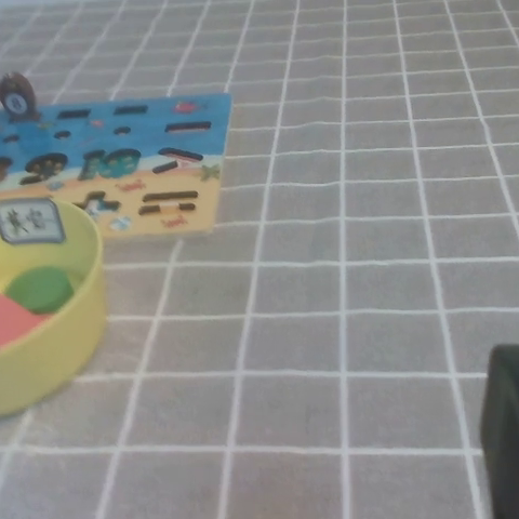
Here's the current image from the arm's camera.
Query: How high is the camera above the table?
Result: 22.7 centimeters
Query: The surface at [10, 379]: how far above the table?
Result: 2.7 centimeters
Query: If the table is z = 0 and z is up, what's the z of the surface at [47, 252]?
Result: 1.8 centimeters
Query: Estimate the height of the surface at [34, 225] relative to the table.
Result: 3.3 centimeters
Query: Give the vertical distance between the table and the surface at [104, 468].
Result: 0.0 centimeters
